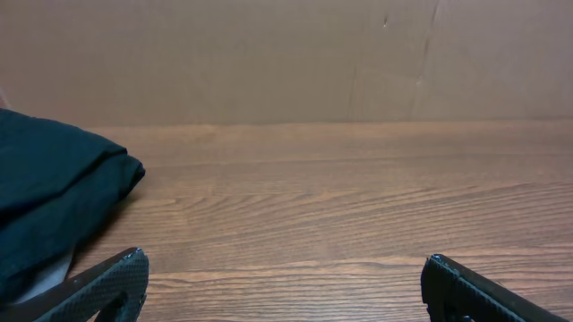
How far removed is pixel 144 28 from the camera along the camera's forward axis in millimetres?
506

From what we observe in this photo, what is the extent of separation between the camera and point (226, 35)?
0.529 metres

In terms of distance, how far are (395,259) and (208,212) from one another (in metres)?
0.228

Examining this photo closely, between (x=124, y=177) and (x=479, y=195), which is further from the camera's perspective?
(x=479, y=195)

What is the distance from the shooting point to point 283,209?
37.8cm

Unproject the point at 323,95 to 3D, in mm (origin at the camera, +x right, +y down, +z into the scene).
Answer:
(74, -140, 608)

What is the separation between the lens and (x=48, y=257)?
0.817 ft

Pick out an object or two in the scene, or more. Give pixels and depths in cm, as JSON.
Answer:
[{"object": "brown wall", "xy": [286, 54], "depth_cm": 55.8}]

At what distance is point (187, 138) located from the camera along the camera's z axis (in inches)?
21.67

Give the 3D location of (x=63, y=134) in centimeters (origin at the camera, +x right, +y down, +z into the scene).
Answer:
(-26.1, -3.2, 33.4)

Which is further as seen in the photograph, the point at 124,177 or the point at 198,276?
the point at 124,177

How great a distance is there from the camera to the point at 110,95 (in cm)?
55.8

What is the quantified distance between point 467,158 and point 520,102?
1.003 ft

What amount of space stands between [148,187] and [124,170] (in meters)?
0.072

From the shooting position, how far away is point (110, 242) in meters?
0.319

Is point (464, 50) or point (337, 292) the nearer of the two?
point (337, 292)

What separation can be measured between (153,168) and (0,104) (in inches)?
14.49

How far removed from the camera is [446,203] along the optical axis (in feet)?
1.304
